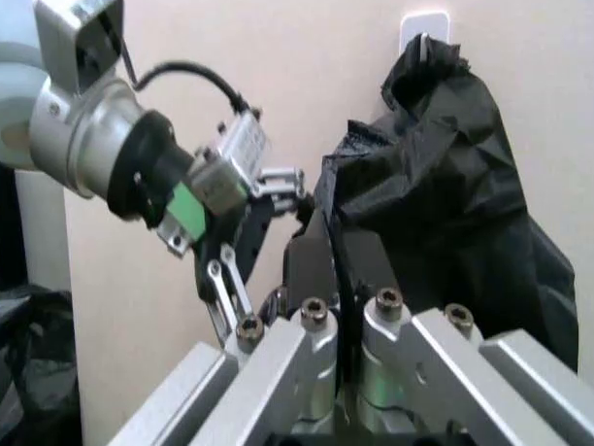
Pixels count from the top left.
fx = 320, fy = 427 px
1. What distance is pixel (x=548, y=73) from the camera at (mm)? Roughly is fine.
I'd say 312 mm.
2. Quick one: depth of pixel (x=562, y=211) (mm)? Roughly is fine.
I'd say 322 mm.
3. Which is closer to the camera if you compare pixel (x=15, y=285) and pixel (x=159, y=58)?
Pixel (x=159, y=58) is closer.
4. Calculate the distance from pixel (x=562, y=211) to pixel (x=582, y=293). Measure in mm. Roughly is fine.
Best guess: 68 mm.
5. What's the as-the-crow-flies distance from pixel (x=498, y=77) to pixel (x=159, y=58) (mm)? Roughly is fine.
That's roughly 454 mm.
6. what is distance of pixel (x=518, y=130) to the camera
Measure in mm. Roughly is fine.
Looks like 326 mm.
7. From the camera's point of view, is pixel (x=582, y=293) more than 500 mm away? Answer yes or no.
no
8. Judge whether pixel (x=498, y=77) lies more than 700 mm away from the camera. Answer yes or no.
no
